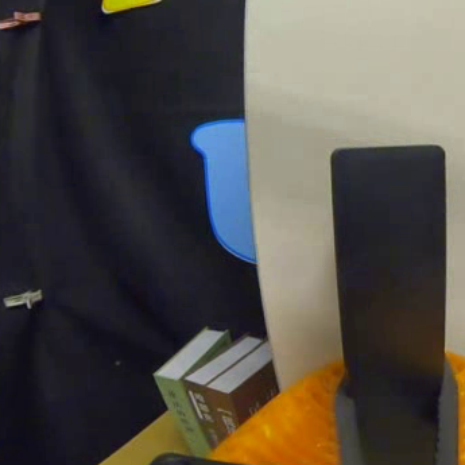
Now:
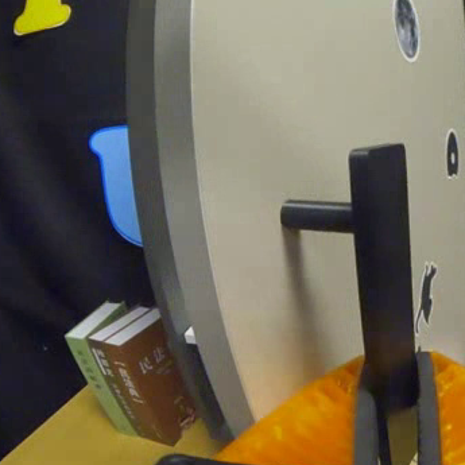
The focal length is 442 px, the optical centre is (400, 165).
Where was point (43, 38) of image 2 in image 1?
[136, 17]
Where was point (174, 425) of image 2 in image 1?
out of view
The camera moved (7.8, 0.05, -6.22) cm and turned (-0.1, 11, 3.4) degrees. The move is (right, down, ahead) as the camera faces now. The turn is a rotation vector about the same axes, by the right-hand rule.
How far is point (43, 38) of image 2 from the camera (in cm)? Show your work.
Match in image 1: (136, 17)
Lens distortion: too large to triangulate
Depth ≈ 70.4 cm
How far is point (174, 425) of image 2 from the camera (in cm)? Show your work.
Match in image 1: out of view, so can't triangulate
Depth ≈ 56.7 cm
